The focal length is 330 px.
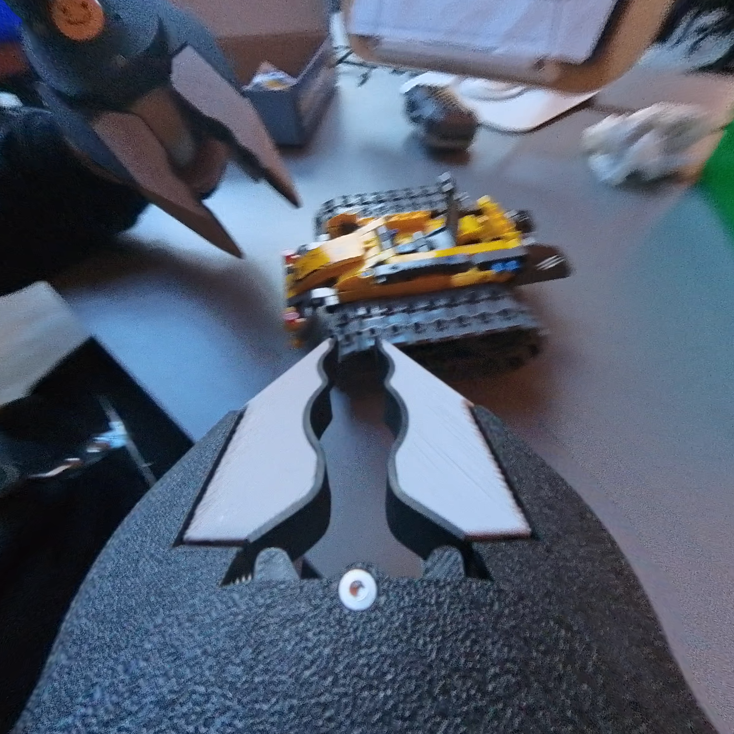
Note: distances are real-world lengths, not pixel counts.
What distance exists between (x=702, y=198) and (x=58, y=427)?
61.8 centimetres

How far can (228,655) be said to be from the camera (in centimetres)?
4.3

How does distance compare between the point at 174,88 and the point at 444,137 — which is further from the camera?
the point at 444,137

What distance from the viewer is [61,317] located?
1291 millimetres

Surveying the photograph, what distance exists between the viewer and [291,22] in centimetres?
50.2

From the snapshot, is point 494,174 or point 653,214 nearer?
point 653,214

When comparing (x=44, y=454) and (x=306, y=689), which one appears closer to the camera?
(x=306, y=689)

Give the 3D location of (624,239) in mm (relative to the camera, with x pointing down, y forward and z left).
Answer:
(-105, 286, -214)

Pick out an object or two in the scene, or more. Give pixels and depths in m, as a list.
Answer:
- small dark box (290, 102): 0.381 m

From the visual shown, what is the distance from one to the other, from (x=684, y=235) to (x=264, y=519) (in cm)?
38.2

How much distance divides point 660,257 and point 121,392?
0.473 m

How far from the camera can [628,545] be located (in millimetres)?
157

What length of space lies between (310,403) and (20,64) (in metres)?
0.845

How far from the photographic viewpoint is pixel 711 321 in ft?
0.757

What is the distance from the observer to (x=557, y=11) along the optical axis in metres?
0.319

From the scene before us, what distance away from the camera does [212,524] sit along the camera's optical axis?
0.063 metres

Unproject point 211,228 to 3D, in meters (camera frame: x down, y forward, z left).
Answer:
(-0.081, 0.198, 0.093)

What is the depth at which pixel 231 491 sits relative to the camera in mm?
70
